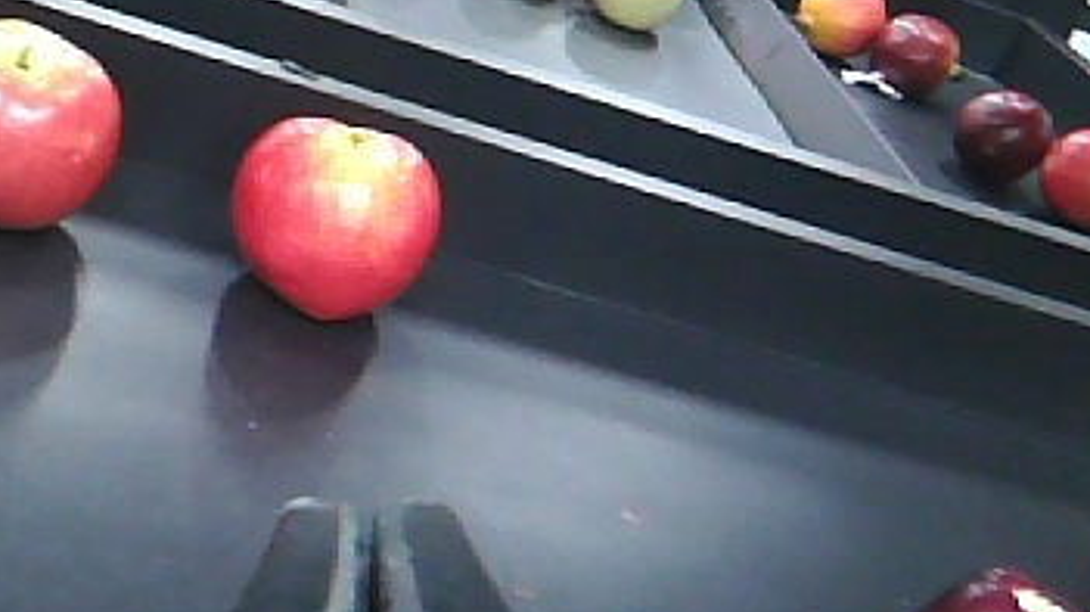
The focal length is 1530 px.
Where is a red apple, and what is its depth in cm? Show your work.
Location: (10, 113)
Endpoints: (7, 20), (7, 228)
Apparent size = 228 − 20 = 208 px
Physical size ≈ 9.5 cm
Distance from the camera = focal length × physical size / apparent size = 1530 × 9.5 / 208 = 69.9 cm
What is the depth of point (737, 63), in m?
1.402
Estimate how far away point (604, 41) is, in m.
1.320
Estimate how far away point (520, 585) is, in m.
0.598
